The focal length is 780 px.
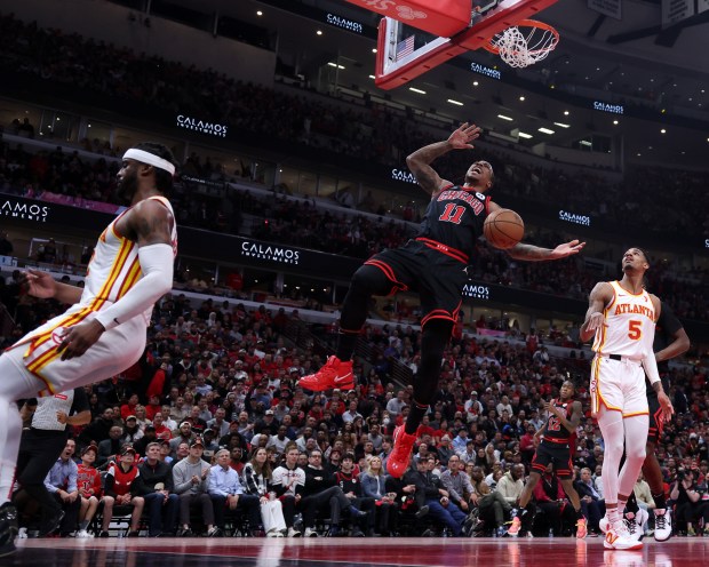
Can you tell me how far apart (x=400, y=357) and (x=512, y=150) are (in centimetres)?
1894

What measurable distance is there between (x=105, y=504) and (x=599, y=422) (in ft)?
20.4

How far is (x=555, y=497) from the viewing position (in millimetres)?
13742

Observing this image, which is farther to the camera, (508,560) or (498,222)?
(498,222)

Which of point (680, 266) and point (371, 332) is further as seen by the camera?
point (680, 266)

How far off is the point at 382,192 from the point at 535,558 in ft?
105

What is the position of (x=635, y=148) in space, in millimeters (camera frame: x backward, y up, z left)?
(-43781, 7582, -15707)

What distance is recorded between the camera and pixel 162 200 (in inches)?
159

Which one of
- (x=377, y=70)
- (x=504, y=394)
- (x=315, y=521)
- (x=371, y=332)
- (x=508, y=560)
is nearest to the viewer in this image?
(x=508, y=560)

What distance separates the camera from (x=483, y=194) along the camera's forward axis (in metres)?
6.60

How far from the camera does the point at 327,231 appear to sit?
2888 centimetres

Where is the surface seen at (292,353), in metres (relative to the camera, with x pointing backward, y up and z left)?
(-20.47, -1.84, 1.63)

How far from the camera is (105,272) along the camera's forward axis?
3.94 meters

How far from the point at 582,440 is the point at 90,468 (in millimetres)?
11874

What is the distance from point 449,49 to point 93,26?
1001 inches

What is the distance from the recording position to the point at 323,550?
19.2 feet

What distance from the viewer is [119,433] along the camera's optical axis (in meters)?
11.3

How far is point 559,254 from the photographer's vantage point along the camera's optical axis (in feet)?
20.8

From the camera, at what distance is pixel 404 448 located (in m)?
6.55

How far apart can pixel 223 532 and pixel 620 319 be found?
6.54 meters

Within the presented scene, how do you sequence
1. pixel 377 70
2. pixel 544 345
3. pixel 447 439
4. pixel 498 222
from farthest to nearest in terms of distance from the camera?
pixel 544 345 > pixel 447 439 > pixel 377 70 > pixel 498 222

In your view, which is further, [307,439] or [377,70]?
[307,439]

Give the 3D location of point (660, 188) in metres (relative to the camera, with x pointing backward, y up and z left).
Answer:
(-41.81, 5.10, -16.35)
